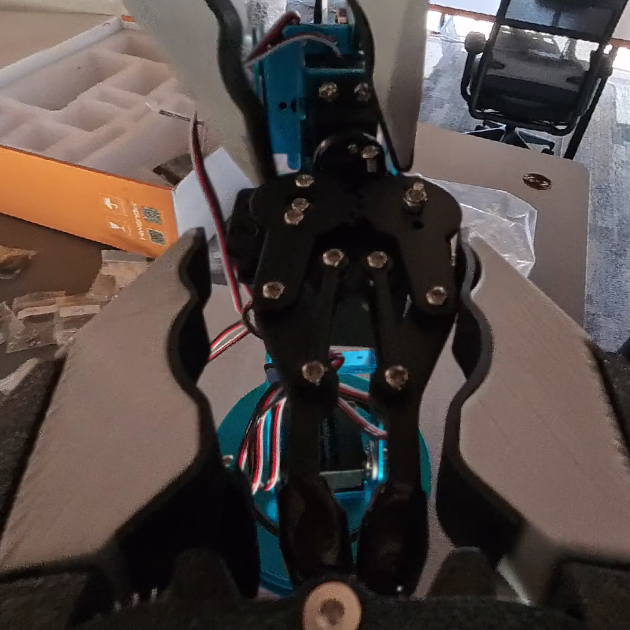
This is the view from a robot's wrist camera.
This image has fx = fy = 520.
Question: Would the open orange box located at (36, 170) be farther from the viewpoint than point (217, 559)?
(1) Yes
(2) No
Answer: 1

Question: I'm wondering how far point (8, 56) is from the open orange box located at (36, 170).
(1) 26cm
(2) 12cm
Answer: 1

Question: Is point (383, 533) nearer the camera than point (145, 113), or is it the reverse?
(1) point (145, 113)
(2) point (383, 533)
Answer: 2

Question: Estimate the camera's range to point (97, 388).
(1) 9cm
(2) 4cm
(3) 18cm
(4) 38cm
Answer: 1

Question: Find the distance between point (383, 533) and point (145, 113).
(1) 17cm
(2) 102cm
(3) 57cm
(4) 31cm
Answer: 3

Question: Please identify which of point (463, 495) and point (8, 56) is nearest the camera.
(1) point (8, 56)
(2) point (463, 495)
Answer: 2

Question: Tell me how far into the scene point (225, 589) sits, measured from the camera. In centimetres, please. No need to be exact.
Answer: 6cm.

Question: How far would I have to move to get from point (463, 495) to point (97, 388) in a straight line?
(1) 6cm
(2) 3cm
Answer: 1

